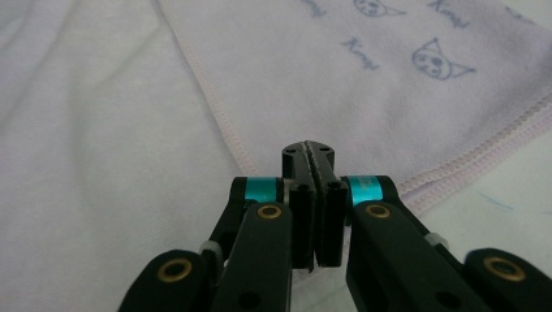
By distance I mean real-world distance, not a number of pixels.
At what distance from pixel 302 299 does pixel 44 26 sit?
25.6 centimetres

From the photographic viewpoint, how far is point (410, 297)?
1.84 inches

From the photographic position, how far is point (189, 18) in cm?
19.3

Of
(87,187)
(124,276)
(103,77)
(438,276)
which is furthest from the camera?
(103,77)

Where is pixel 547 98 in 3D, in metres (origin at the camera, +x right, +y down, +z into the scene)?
(0.131, -0.028, 0.135)

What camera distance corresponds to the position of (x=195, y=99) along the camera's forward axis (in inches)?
6.27

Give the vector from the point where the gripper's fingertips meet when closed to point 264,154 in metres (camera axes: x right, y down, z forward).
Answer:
(-0.014, -0.007, 0.020)

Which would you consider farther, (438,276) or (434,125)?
(434,125)

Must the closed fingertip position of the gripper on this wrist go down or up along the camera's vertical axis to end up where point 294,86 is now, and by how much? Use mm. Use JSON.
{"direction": "up", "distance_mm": 45}

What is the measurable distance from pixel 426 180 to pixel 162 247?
11.5 cm

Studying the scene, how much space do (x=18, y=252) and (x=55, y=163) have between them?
0.149 ft

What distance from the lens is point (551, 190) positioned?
0.389 ft

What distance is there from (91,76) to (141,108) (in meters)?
0.049

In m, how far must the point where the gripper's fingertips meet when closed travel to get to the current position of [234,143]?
0.044

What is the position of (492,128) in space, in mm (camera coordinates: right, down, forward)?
(102, -13, 132)

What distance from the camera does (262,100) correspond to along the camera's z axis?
154 mm

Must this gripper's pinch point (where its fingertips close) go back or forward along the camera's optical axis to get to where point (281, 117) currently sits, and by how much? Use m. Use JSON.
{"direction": "forward", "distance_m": 0.035}

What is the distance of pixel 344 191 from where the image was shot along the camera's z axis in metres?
0.078

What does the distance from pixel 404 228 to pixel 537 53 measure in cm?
15.6

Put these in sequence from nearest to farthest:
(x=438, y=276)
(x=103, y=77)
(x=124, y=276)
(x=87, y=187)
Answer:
(x=438, y=276) → (x=124, y=276) → (x=87, y=187) → (x=103, y=77)

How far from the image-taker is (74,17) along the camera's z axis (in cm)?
20.9

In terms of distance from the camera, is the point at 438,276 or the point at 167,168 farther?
the point at 167,168

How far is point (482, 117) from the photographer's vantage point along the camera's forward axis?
0.135 metres

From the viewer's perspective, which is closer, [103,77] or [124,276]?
[124,276]

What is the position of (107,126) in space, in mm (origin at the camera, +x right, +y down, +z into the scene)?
(-94, -16, 157)

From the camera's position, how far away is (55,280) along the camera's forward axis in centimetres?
12.0

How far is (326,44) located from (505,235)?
12.9 centimetres
